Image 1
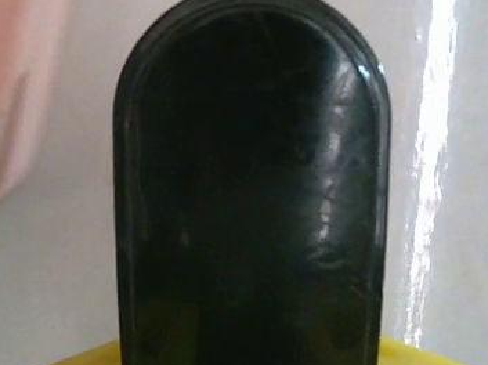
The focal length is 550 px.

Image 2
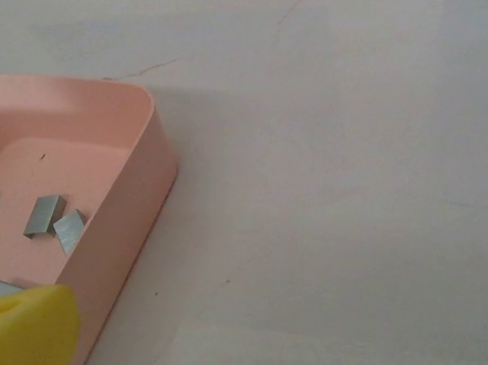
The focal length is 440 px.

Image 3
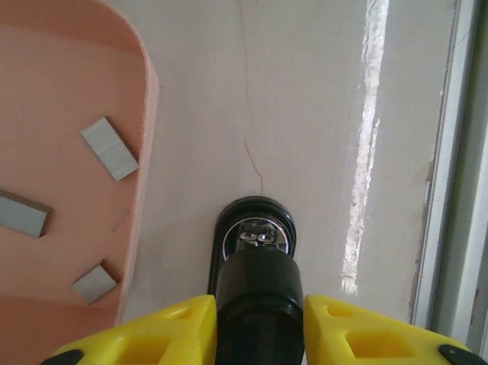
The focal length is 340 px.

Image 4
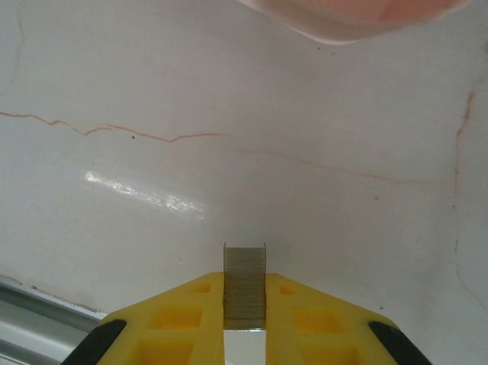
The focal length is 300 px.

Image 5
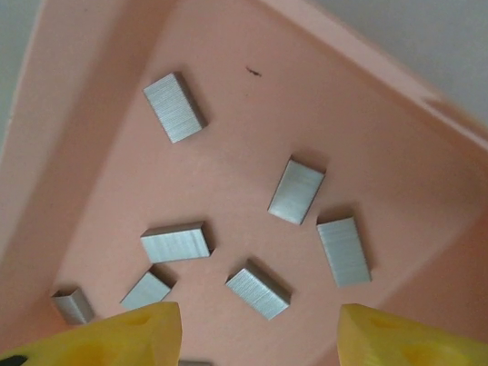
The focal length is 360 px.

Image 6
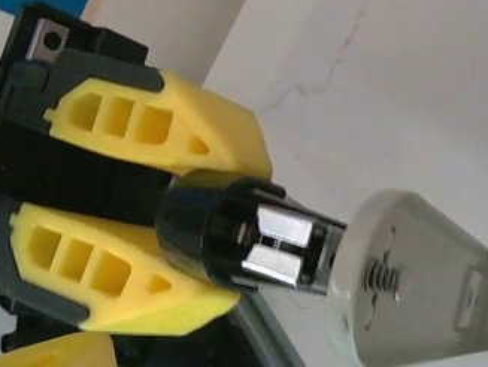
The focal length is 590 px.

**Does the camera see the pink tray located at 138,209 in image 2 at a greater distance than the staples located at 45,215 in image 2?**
no

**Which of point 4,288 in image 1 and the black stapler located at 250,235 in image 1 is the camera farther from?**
point 4,288 in image 1

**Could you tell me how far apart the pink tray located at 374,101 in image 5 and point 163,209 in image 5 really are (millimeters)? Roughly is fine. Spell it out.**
eighty-three millimetres

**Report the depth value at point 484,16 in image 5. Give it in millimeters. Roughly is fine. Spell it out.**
ninety millimetres

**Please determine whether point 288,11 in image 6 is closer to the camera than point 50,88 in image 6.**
no

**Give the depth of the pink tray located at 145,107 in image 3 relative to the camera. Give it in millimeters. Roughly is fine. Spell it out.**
one hundred thirty-eight millimetres

